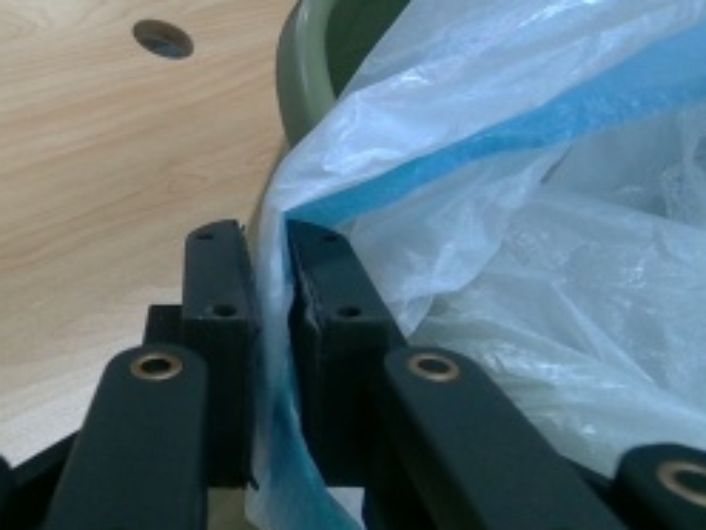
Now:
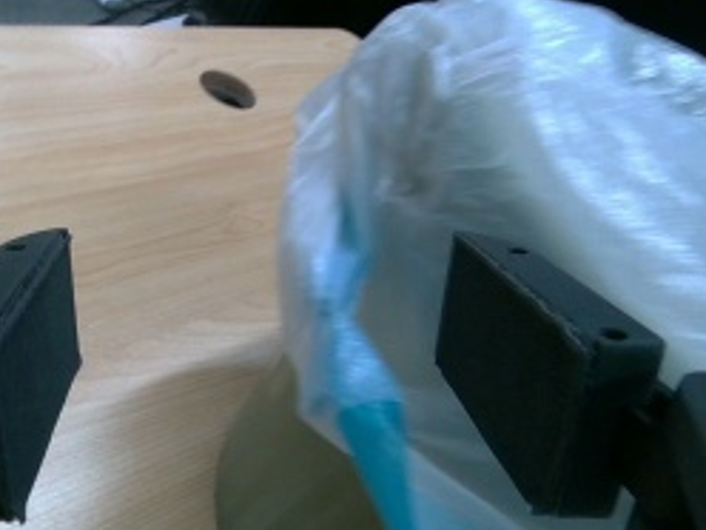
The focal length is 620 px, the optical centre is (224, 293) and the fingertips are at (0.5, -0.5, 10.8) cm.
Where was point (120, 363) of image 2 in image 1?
[66, 340]
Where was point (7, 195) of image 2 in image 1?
out of view
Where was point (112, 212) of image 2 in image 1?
[49, 185]
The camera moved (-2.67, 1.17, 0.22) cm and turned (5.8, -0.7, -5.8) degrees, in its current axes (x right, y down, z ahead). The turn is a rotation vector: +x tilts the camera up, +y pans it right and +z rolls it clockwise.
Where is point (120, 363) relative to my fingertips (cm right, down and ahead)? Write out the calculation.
Same point in image 1: (66, 340)
Lens distortion: small
Corrected for the turn = (66, 340) rotated by (-5.8, 0.7, 5.8) degrees = (65, 387)
Disparity in x = 65 - 120 = -55 px
Pixels from centre = 65 - 224 = -159 px
Depth = (focal length * move right - pixels from centre * move ahead) / disparity = (620 * (-2.67) - (-159) * 0.22) / (-55) = (-1655.4 - (-34.98)) / (-55) = -1620.42 / (-55) = 29.5 cm
Right of the camera = (x - centre x) * depth / focal length = (120 - 224) * 29.5 / 620 = -4.9 cm
Down from the camera = (y - centre y) * depth / focal length = (363 - 293) * 29.5 / 620 = 3.3 cm
From the fingertips = (right, down, depth) - fingertips = (-4.9, 3.3, 29.5) - (0.5, -0.5, 10.8) = (-5.4, 3.8, 18.7) cm
Would closing now pinch that exact spot? no
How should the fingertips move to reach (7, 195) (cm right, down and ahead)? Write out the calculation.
Same point in image 1: out of view, so can't triangulate
Estimated depth ~ 33.3 cm
Right of the camera = (x - centre x) * depth / focal length = (7 - 224) * 33.3 / 620 = -11.7 cm
Down from the camera = (y - centre y) * depth / focal length = (195 - 293) * 33.3 / 620 = -5.3 cm
From the fingertips = (right, down, depth) - fingertips = (-11.7, -5.3, 33.3) - (0.5, -0.5, 10.8) = (-12.2, -4.8, 22.5) cm
Would closing now pinch that exact spot? no
